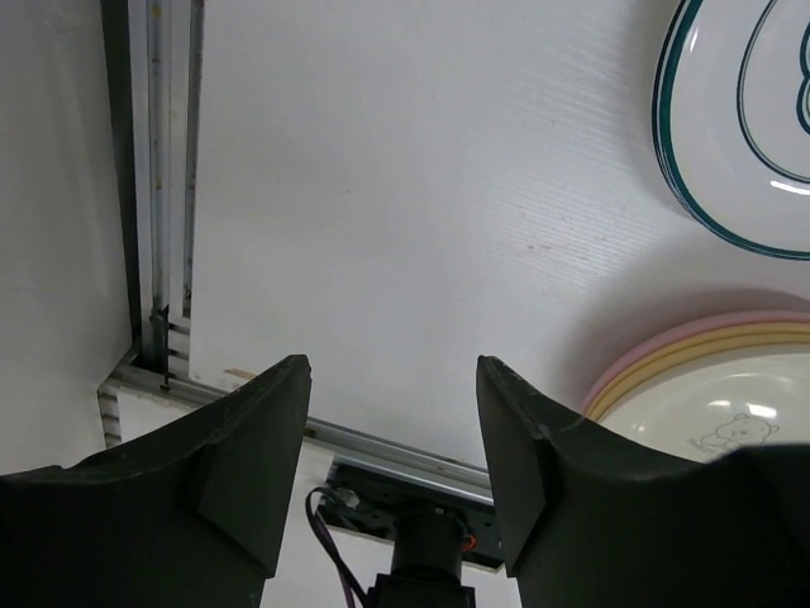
Can you tell how far the ringed plate at (747, 114) is from the camera?
Answer: 22.4 cm
Can you tell how far the stacked plates at (709, 424) is from the camera?
Answer: 32.1 cm
Give the horizontal offset in the image from the fingertips to the stacked plates at (709, 424).
Answer: right: 20.3 cm
If you want to line up with the ringed plate at (747, 114), is it a left or a right move?
Answer: right
